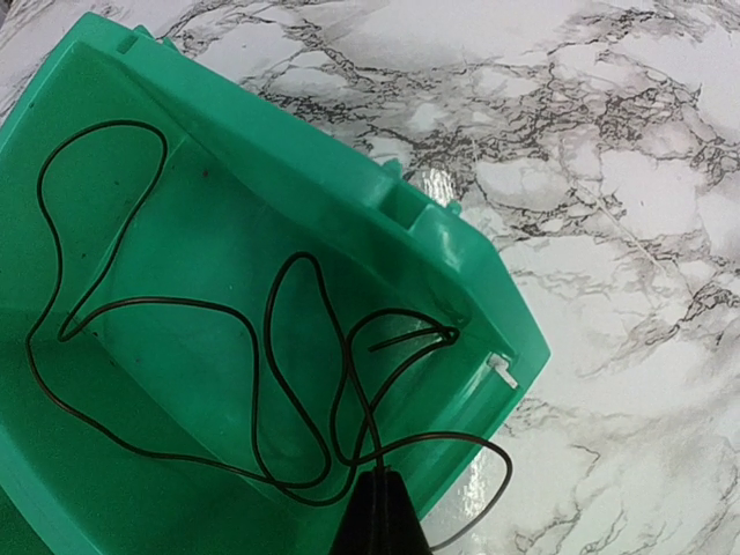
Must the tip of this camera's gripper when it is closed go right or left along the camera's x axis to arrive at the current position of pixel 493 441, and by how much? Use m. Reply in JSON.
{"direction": "right", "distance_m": 0.044}

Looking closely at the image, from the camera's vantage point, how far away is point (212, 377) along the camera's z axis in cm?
14.6

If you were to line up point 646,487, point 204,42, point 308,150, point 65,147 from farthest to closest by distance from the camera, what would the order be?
point 204,42 → point 646,487 → point 65,147 → point 308,150

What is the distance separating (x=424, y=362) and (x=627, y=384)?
3.46 inches

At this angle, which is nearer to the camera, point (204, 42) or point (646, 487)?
point (646, 487)

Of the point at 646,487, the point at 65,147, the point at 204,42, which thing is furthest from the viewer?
the point at 204,42

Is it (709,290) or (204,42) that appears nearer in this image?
(709,290)

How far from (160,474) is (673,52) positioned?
32.2 cm

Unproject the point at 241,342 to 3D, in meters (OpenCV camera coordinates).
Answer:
(-0.054, 0.023, 0.146)

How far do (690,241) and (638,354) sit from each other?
0.200 ft

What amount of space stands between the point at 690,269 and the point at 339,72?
18.4 cm

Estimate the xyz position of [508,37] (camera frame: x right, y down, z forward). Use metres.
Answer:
(0.062, -0.118, 0.154)

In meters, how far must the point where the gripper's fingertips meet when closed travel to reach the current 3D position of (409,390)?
0.05

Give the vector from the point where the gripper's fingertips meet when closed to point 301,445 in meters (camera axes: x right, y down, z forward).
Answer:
(-0.031, 0.010, 0.049)

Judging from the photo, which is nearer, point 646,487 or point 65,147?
point 65,147

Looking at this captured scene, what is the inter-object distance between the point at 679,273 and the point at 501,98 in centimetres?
11.2

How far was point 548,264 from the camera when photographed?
0.471 feet

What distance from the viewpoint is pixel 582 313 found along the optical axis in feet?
0.46

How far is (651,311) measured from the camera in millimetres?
139

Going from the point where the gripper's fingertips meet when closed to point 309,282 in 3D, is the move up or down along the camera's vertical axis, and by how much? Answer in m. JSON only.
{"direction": "up", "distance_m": 0.054}

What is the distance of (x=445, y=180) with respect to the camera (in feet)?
0.49

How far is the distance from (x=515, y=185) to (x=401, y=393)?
9.3cm

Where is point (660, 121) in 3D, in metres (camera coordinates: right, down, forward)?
(0.140, -0.080, 0.146)

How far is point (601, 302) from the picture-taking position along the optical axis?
14.1cm

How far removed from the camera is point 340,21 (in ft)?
0.52

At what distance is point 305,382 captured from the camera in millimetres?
143

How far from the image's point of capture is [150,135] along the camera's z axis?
0.452 ft
